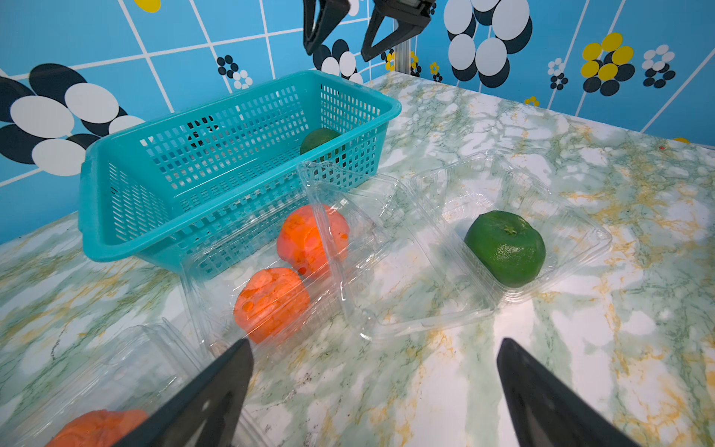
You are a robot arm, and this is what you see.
[request] If someone dragged the green fruit near 502,239 to the teal basket near 177,179, would that drag bring the object closer to the camera or farther from it?
[reply] Farther
[request] If the green fruit near 502,239 is the reference, is the container near 477,185 farther from the camera or closer?
[reply] Farther
[request] Toward which side edge of the image should the teal basket near 177,179 be moved to line up with the gripper?
[reply] Right
[request] Tell me if the green fruit near 502,239 is on the right or left side of the gripper as shown in the photo.
[reply] Right
[request] Is the container near 477,185 located left or right of the gripper in the camera view?
[reply] Right
